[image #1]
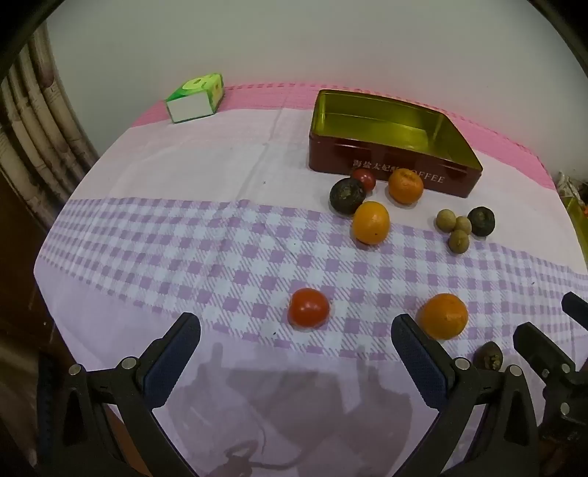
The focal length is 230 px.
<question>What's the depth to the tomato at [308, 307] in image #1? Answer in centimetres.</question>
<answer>Roughly 15.9 cm</answer>
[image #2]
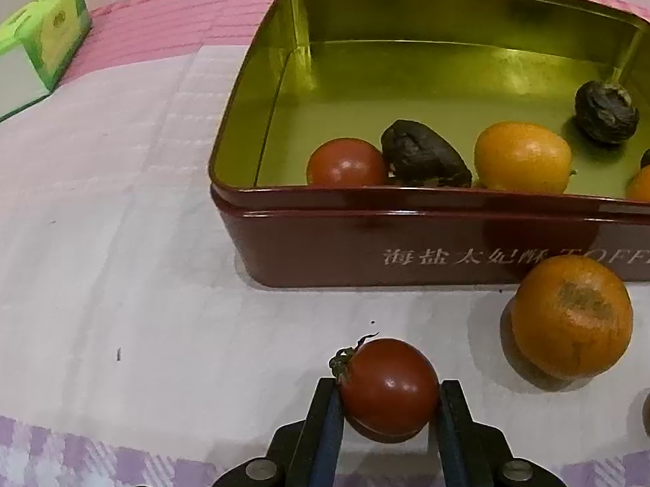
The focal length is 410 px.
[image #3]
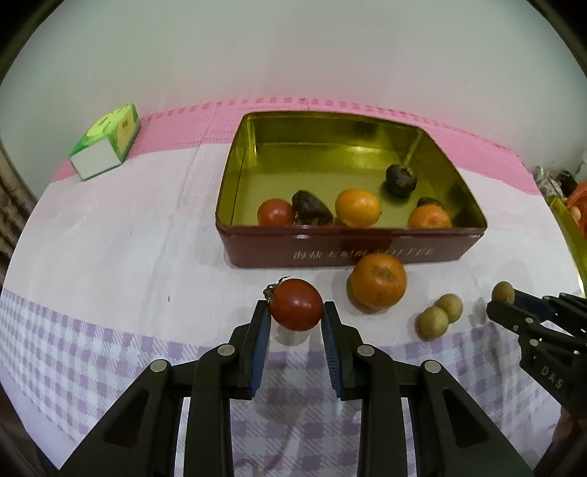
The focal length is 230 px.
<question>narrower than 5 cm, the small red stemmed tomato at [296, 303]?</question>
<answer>Yes</answer>
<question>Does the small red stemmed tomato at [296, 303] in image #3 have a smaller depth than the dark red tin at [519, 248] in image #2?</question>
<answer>Yes</answer>
